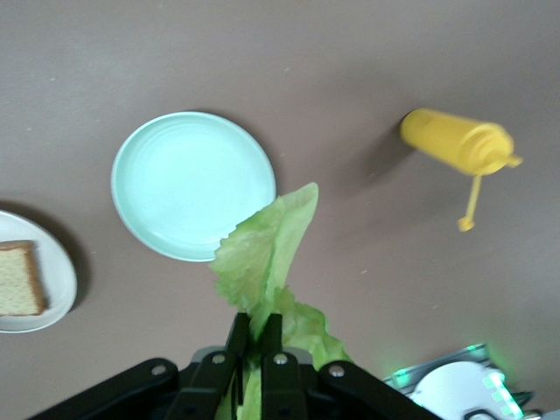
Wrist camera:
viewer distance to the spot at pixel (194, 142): 42 cm
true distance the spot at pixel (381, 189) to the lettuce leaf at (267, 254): 34 cm
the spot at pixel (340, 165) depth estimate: 45 cm
